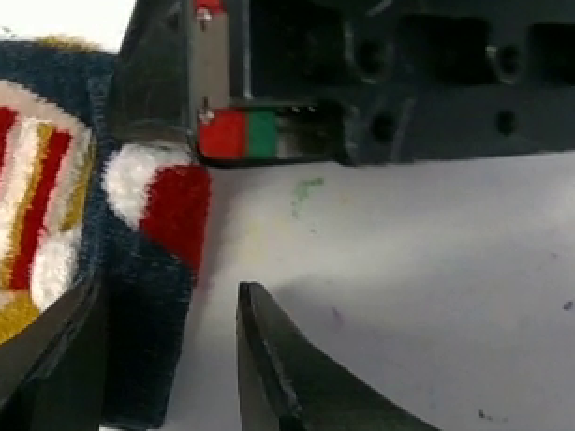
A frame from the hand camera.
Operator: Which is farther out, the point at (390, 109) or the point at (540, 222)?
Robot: point at (540, 222)
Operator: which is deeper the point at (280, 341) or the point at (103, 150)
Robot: point at (103, 150)
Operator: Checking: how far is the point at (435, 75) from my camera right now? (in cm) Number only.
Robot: 8.3
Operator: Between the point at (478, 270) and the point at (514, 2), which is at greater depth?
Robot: point at (478, 270)
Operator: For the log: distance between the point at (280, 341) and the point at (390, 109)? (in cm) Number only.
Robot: 4.3
